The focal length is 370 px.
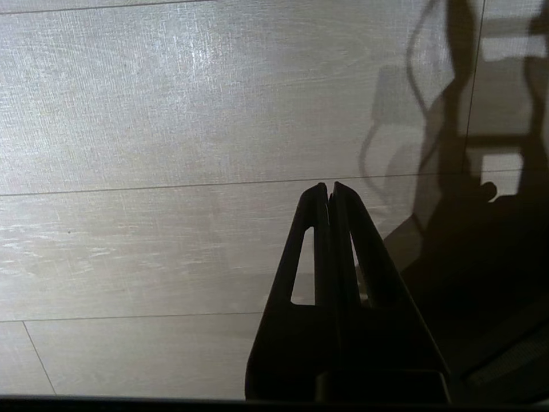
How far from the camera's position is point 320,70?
398 mm

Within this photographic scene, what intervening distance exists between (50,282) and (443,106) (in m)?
0.56

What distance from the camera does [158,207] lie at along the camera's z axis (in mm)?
477

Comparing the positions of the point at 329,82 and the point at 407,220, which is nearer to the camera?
the point at 329,82

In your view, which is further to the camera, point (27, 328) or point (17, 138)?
point (27, 328)

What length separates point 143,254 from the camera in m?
0.51

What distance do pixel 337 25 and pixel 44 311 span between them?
555mm

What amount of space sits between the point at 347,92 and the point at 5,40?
36.7 centimetres

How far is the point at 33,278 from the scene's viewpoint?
539 millimetres

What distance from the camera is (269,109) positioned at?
418mm

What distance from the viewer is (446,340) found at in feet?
1.70

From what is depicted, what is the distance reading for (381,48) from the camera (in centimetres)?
38.5

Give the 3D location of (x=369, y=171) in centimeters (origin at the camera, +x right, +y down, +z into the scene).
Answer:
(11.3, -4.1, 43.9)

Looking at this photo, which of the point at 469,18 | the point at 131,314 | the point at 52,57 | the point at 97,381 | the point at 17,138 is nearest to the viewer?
the point at 469,18

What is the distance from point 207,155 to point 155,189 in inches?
3.19

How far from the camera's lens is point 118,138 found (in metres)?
0.44

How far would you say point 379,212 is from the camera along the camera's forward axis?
457 mm

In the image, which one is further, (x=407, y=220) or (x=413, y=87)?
(x=407, y=220)

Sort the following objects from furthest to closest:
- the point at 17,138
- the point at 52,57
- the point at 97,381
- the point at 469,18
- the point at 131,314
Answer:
the point at 97,381
the point at 131,314
the point at 17,138
the point at 52,57
the point at 469,18

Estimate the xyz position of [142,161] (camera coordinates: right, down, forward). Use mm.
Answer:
(-156, -53, 453)

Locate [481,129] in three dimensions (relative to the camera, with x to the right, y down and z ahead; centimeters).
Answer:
(23.4, -8.7, 40.9)

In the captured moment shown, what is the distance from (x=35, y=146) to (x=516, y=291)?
64.0 centimetres

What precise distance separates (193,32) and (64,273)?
367mm
